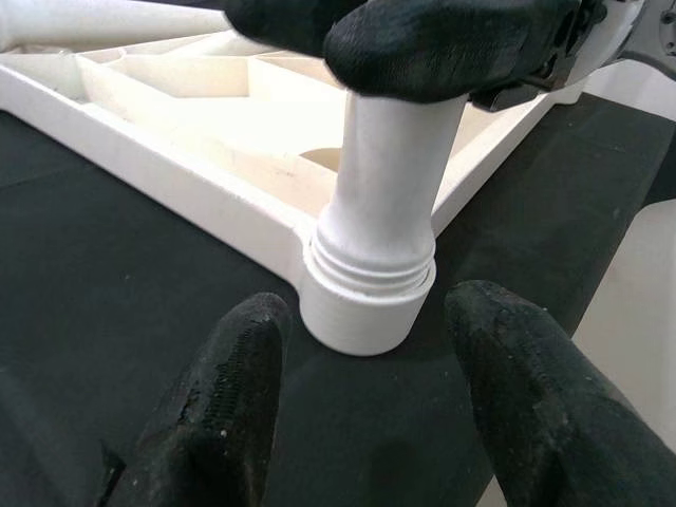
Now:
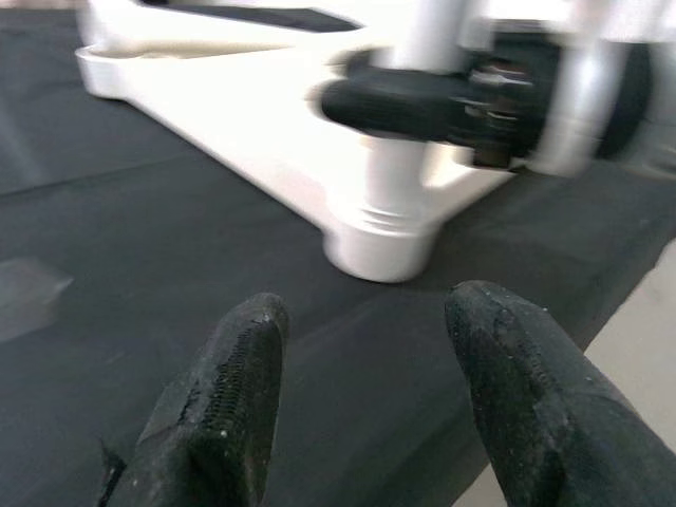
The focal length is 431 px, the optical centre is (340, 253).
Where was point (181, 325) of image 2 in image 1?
[47, 428]
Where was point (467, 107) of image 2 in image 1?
moved
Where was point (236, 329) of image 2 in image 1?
on the gripper
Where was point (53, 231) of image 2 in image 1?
out of view
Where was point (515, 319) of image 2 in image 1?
on the gripper
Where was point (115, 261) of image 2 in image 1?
out of view
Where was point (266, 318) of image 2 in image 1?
on the gripper
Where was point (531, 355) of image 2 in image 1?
on the gripper
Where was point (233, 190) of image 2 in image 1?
[136, 216]
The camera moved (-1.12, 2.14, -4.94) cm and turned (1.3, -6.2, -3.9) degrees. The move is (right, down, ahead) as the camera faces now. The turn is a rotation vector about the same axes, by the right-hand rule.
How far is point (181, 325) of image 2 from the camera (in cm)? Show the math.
Same point in image 1: (47, 428)
Lens distortion: small
Without the rotation = (47, 428) rotated by (-1.3, 6.2, 3.9) degrees = (98, 410)
Parallax in y = 410 - 325 = 85 px
Pixels from centre = 410 - 253 = 157 px
Depth = (focal length · move down - pixels from centre · move ahead) / parallax = (431 · 2.14 - 157 · (-4.94)) / 85 = (922.34 - (-775.58)) / 85 = 1697.92 / 85 = 20.0 cm
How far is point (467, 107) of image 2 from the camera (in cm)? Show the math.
Same point in image 1: it moved, so can't triangulate
Depth ≈ 16.9 cm
